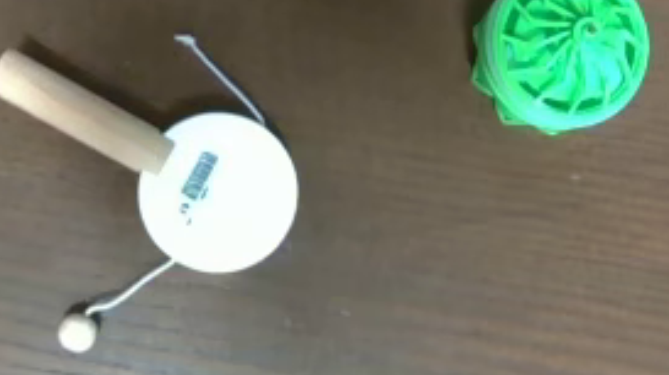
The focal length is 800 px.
What's the z-distance of the point at 665,283 from the camera? 27.9 cm.
What's the spatial distance between the point at 417,238 and the point at 665,283? 8.6 cm.
From the camera, how far is the point at 37,52? 25.3 cm.
What depth would a depth sensor at the camera report for the point at 417,238? 26.7 cm.
